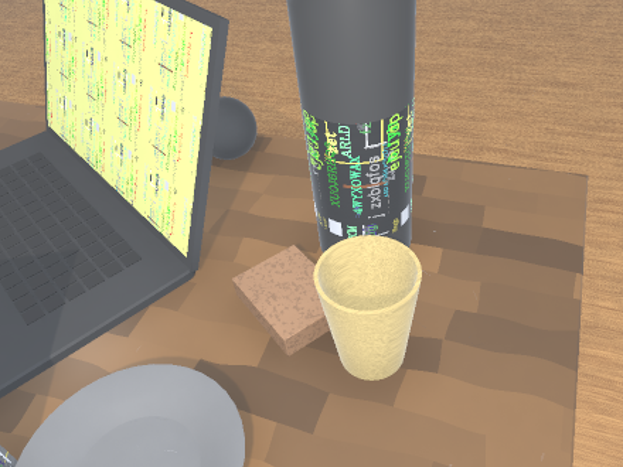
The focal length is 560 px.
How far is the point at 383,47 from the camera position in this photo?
367 millimetres

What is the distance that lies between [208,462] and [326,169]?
9.12 inches

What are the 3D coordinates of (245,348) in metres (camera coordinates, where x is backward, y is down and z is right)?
(-0.457, 0.095, -0.054)

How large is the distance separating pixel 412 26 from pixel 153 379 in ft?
1.042

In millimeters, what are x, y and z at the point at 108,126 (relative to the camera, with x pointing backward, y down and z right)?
(-591, -110, -210)

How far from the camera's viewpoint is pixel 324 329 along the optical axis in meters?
0.455

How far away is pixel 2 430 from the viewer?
1.401 ft

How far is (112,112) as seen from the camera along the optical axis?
22.74 inches

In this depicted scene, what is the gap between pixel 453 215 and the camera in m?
0.548

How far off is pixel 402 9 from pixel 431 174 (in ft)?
0.862

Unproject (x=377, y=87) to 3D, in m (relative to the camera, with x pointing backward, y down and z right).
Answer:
(-0.384, -0.100, 0.045)

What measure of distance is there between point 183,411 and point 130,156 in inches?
10.66

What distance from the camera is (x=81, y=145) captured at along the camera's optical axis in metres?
0.654

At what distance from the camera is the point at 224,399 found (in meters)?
0.401

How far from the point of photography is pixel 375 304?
43.9 cm

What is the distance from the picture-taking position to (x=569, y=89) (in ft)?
5.970
